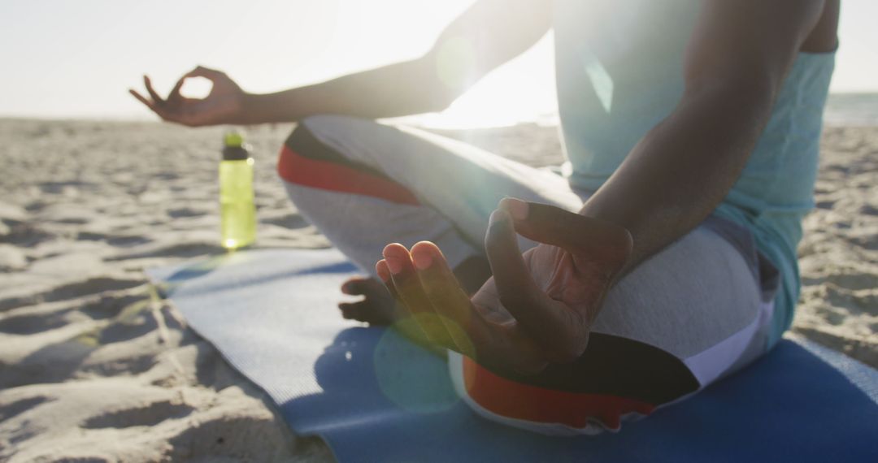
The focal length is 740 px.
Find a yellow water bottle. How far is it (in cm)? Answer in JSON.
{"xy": [236, 194], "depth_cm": 150.0}
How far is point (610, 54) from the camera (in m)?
0.83
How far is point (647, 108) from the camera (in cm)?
81.2
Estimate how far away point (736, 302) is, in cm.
71.7
